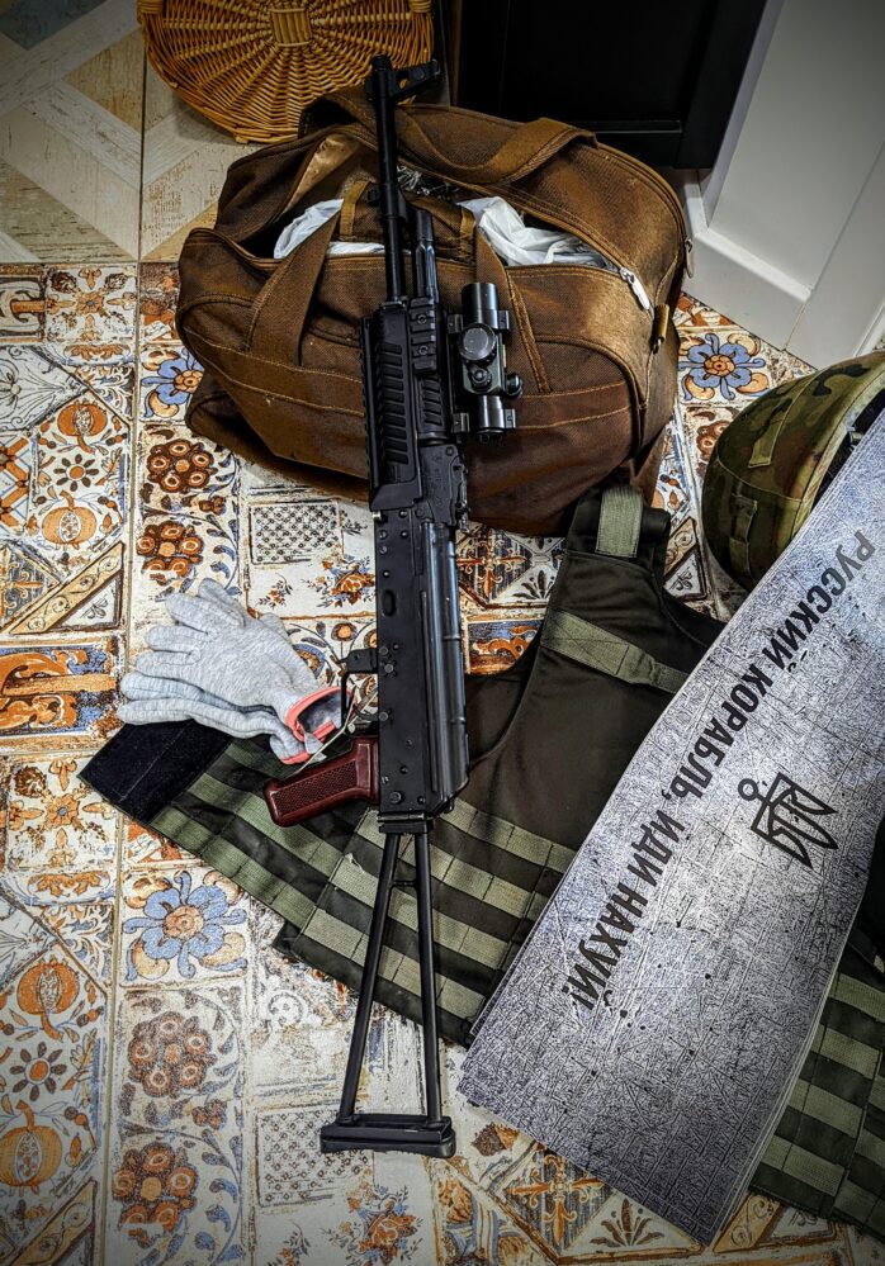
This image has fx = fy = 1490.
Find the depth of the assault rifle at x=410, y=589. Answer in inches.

52.2

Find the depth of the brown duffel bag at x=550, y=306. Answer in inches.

53.4

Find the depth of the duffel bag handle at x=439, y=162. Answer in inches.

55.1

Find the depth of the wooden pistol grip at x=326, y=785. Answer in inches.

52.5

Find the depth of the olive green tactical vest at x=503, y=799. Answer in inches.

53.3

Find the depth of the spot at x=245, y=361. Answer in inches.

54.9

